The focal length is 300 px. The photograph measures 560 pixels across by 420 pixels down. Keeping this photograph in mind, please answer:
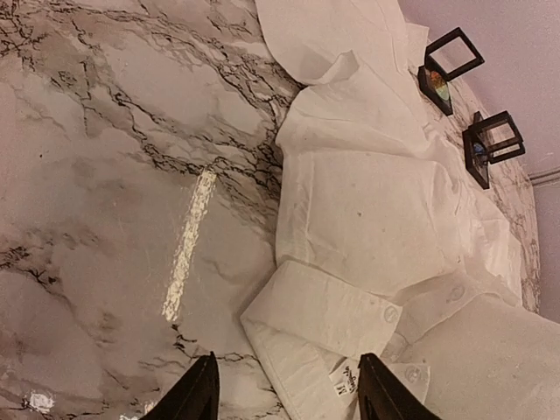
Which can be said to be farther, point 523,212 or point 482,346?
point 523,212

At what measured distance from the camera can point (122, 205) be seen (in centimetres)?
13.1

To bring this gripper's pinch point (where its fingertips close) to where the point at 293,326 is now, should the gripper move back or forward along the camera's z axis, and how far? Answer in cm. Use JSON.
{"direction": "forward", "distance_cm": 6.6}

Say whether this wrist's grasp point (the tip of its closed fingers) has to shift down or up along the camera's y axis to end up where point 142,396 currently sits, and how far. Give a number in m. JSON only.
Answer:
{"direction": "down", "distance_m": 0.036}

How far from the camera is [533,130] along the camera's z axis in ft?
1.749

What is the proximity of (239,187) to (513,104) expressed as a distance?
664 mm

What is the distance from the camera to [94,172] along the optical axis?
0.411ft

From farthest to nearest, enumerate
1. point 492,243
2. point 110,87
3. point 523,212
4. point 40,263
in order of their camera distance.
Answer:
point 523,212
point 492,243
point 110,87
point 40,263

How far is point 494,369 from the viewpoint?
134 millimetres

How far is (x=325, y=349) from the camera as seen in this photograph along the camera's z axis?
0.167 m

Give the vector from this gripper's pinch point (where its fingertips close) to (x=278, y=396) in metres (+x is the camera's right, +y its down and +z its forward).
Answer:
(-0.005, 0.054, 0.060)

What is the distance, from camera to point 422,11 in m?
0.380

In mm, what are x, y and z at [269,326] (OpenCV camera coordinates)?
(-9, 61, 154)

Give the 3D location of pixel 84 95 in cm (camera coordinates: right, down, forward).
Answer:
(-11.0, -6.5, 12.6)

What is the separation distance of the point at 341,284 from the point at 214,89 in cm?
14.5

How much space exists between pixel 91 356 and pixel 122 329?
0.071ft

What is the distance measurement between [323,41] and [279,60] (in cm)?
6.0

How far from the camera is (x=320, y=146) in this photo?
0.197 meters

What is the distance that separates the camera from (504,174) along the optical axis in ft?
1.575

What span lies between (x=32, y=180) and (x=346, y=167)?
0.169 metres

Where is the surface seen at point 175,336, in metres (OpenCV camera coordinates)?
(-0.055, 0.060, 0.132)

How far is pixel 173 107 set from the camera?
0.505 ft

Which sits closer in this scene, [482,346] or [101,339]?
[101,339]

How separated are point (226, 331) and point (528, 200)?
812 mm

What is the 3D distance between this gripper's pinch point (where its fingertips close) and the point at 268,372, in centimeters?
7.2

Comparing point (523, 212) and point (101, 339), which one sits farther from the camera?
point (523, 212)

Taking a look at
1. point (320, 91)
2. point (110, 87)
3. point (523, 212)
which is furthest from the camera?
point (523, 212)
